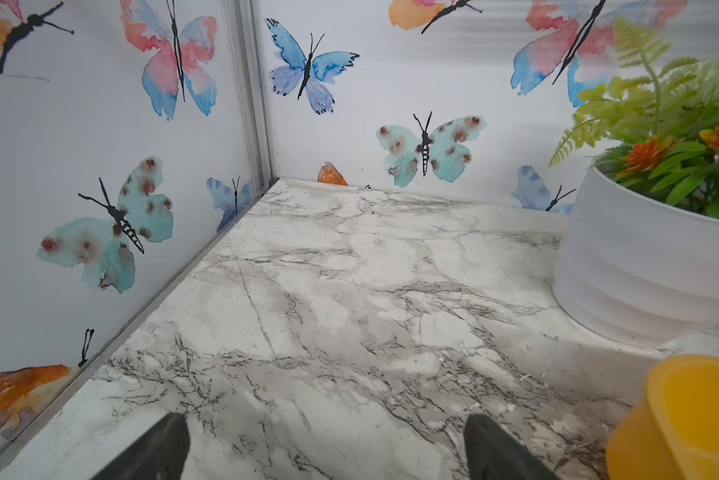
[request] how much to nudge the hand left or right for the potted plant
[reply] right by 22.8 cm
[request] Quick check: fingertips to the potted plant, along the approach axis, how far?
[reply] 11.8 cm
